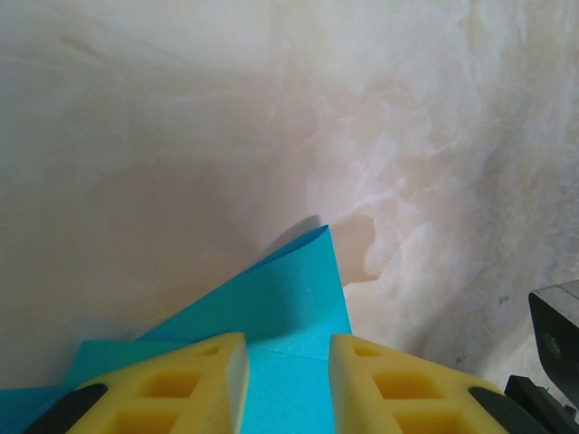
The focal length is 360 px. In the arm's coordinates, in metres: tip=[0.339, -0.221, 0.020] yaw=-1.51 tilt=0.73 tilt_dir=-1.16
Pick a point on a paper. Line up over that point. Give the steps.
Paper: at (284, 302)
Going straight down, the gripper lands at: (272, 340)
Error right in the image ≈ 0.005 m
Error up in the image ≈ 0.010 m
Image right, in the arm's axes = (cos(yaw), sin(yaw)) = (cos(-1.51), sin(-1.51)) = (0.061, -0.998)
Image up, in the arm's axes = (-sin(yaw), cos(yaw)) = (0.998, 0.061)
Move = error right × image right + error up × image up = 0.005 × (0.061, -0.998) + 0.010 × (0.998, 0.061) = (0.010, -0.004) m
New position = tip + move = (0.339, -0.221) + (0.010, -0.004) = (0.349, -0.225) m
Distance to move = √(0.010² + (-0.004)²) = 0.011 m
Lined up before the move (within 0.02 m)? 0.011 < 0.02, so yes
